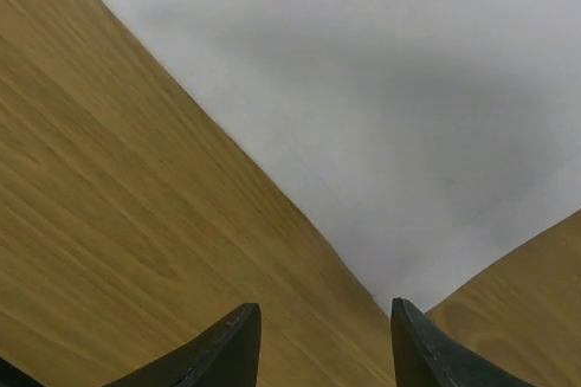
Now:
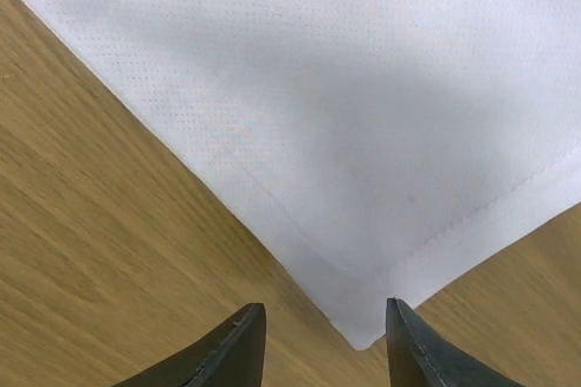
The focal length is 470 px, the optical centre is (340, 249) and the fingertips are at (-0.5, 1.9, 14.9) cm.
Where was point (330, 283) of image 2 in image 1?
[375, 263]
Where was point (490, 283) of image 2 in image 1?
[533, 267]
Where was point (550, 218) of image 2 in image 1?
out of view
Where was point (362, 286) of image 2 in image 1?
[405, 265]
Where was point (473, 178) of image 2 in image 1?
[512, 161]
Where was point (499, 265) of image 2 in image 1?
[541, 249]
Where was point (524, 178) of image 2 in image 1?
[563, 160]
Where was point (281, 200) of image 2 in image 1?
[328, 184]
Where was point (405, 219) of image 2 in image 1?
[444, 202]
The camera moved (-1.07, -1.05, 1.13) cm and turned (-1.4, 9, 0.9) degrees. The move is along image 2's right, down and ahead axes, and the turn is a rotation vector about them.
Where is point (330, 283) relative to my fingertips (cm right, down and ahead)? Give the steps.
Same point in image 1: (375, 263)
Lens distortion: small
Without the rotation = (375, 263) rotated by (1.4, -9, -0.9) degrees = (301, 252)
Disparity in y = 252 - 283 = -31 px
Pixels from centre = 252 - 249 = 3 px
Depth = (focal length * move down - pixels from centre * move ahead) / disparity = (470 * (-1.05) - 3 * 1.13) / (-31) = (-493.5 - 3.39) / (-31) = -496.89 / (-31) = 16.0 cm
Right of the camera = (x - centre x) * depth / focal length = (330 - 340) * 16.0 / 470 = -0.3 cm
Down from the camera = (y - centre y) * depth / focal length = (283 - 249) * 16.0 / 470 = 1.2 cm
From the fingertips = (right, down, depth) - fingertips = (-0.3, 1.2, 16.0) - (-0.5, 1.9, 14.9) = (0.2, -0.7, 1.1) cm
Between the fingers? maybe
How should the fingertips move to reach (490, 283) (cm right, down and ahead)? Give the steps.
Same point in image 1: (533, 267)
Lens distortion: small
Without the rotation = (533, 267) rotated by (1.4, -9, -0.9) degrees = (451, 253)
Disparity in x = 451 - 490 = -39 px
Pixels from centre = 451 - 340 = 111 px
Depth = (focal length * move right - pixels from centre * move ahead) / disparity = (470 * (-1.07) - 111 * 1.13) / (-39) = (-502.9 - 125.43) / (-39) = -628.33 / (-39) = 16.1 cm
Right of the camera = (x - centre x) * depth / focal length = (490 - 340) * 16.1 / 470 = 5.1 cm
Down from the camera = (y - centre y) * depth / focal length = (283 - 249) * 16.1 / 470 = 1.2 cm
From the fingertips = (right, down, depth) - fingertips = (5.1, 1.2, 16.1) - (-0.5, 1.9, 14.9) = (5.6, -0.7, 1.2) cm
Between the fingers? no
